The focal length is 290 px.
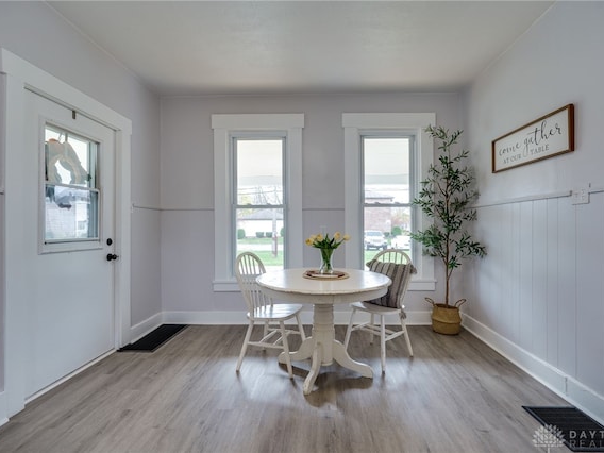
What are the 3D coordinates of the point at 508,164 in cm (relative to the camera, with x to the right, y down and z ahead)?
(184, -55, 256)

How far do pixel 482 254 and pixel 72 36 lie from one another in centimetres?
408

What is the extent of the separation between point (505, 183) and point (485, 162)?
0.42 metres

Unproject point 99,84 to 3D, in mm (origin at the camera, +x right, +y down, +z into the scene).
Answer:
(-1754, -1233, 2611)

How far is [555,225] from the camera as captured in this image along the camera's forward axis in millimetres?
2044

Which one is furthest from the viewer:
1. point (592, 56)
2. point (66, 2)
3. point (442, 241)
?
point (442, 241)

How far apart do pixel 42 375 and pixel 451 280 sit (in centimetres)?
383

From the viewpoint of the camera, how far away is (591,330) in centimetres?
176

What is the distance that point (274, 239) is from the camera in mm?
3607

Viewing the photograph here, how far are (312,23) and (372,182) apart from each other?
185cm

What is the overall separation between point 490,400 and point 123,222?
3.34m

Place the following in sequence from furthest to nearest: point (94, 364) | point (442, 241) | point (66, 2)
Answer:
point (442, 241), point (94, 364), point (66, 2)

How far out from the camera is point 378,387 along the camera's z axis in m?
2.10

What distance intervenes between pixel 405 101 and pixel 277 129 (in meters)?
1.55

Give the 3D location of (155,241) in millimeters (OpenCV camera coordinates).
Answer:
(-1699, 179, 3487)

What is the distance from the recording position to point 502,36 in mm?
2392

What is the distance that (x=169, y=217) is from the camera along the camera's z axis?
3595 millimetres

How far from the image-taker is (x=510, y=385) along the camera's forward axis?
2097mm

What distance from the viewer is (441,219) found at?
10.8ft

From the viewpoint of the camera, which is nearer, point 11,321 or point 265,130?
point 11,321

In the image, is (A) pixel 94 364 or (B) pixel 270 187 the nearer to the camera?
(A) pixel 94 364

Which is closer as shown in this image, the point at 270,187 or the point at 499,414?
the point at 499,414

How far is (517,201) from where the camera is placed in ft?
8.05
